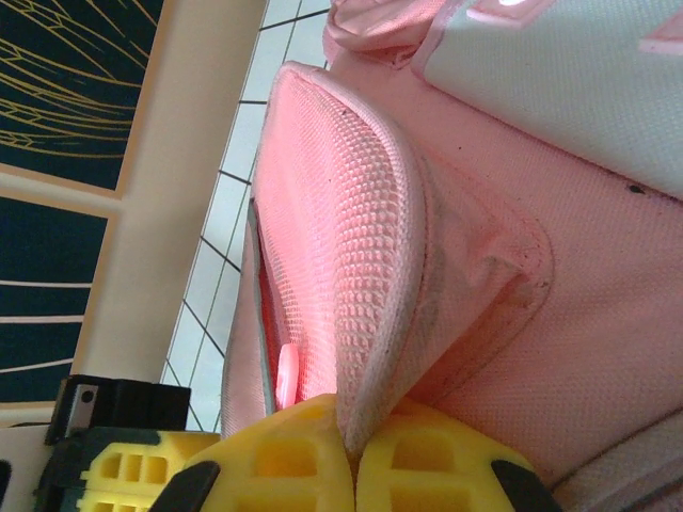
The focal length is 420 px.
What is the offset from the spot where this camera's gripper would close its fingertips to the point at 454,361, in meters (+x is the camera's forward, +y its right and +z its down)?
(-0.011, 0.020, -0.015)

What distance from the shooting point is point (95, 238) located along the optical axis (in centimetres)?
61.8

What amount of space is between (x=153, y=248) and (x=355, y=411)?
2.175ft

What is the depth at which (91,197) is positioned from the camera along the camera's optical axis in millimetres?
599

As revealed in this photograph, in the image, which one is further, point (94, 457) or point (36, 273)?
point (36, 273)

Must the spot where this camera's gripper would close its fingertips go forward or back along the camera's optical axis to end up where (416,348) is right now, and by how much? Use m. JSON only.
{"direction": "back", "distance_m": 0.022}

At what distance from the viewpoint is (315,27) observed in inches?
17.90

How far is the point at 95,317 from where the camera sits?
650 millimetres

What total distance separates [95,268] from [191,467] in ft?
2.184

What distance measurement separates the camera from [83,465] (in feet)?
0.617

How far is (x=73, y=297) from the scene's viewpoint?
2.051 ft

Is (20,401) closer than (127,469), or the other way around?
(127,469)

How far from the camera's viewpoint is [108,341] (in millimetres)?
671

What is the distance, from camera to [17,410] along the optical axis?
63.1cm

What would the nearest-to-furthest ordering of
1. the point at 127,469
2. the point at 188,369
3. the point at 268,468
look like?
the point at 268,468
the point at 127,469
the point at 188,369

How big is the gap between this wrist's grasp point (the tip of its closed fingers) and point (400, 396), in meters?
0.024

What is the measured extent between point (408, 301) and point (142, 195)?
25.67 inches

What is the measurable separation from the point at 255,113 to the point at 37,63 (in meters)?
0.278

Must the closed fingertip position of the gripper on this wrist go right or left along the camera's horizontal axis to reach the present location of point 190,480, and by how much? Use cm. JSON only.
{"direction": "left", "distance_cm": 2.3}

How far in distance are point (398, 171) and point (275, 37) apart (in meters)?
0.531

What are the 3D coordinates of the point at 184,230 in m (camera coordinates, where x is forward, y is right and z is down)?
(0.674, -0.252, -0.047)

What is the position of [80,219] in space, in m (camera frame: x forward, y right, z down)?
(0.600, -0.374, -0.059)

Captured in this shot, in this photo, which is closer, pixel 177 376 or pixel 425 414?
pixel 425 414

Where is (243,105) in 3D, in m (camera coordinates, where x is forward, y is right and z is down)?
(0.575, -0.133, -0.213)

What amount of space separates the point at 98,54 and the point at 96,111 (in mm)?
72

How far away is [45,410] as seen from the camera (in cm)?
65.3

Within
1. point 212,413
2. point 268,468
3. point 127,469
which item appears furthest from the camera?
point 212,413
